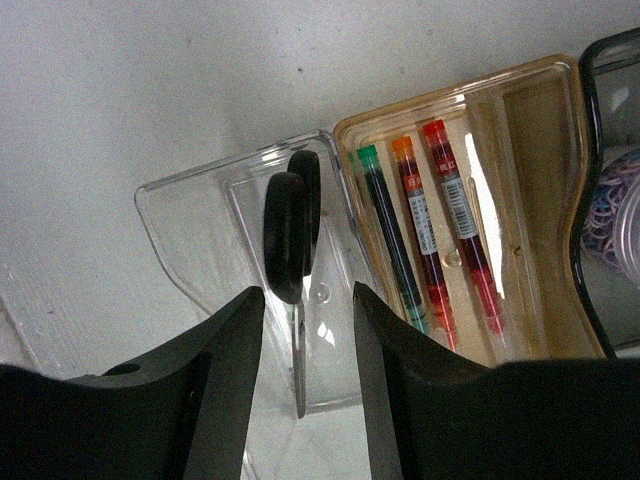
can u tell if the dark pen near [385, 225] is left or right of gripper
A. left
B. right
B
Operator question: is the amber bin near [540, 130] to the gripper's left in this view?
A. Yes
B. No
B
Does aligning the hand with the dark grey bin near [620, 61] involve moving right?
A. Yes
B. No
A
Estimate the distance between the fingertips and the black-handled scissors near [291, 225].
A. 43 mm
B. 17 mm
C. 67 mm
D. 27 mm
A
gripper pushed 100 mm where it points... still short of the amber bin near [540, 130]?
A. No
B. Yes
A
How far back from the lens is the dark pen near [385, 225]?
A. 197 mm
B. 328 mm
A
